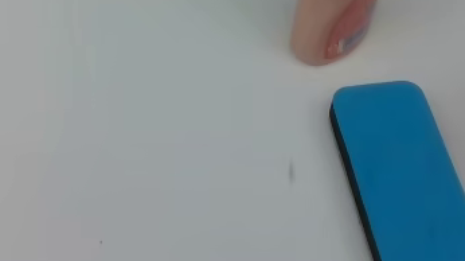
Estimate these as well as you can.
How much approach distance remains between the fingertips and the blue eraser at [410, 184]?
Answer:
approx. 24.4 centimetres
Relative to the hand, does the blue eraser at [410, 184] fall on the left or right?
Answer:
right
